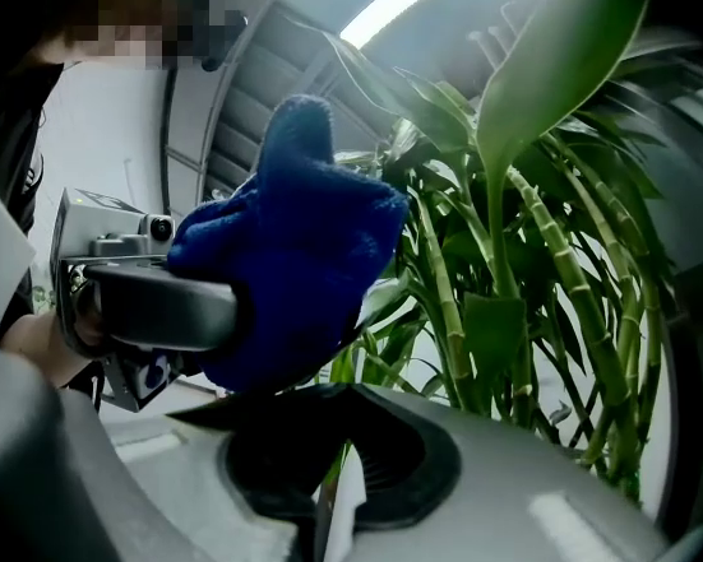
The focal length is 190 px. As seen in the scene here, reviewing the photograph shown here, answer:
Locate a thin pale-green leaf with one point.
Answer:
[347, 456]

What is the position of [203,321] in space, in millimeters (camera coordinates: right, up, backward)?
(-71, -19, -77)

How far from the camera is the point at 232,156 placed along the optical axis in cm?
204.2

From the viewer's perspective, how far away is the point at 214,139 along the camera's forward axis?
182.1cm

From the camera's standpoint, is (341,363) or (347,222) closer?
(347,222)

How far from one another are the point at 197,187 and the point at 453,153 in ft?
10.322

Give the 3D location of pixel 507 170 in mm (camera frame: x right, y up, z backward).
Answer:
(125, 91, -118)

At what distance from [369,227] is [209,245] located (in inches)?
3.06

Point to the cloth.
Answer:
(286, 264)

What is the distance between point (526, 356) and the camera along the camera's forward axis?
0.107 metres

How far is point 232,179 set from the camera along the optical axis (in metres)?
2.336

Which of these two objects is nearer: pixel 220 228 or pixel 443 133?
pixel 220 228

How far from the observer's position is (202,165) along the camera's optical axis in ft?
5.885

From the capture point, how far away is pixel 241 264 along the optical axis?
0.267 feet

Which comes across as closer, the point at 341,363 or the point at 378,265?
the point at 378,265

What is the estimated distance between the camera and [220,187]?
8.127 ft

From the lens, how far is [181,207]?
2.409 metres

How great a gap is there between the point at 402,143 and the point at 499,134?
151 millimetres

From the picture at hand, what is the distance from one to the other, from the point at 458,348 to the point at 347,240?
0.127 meters
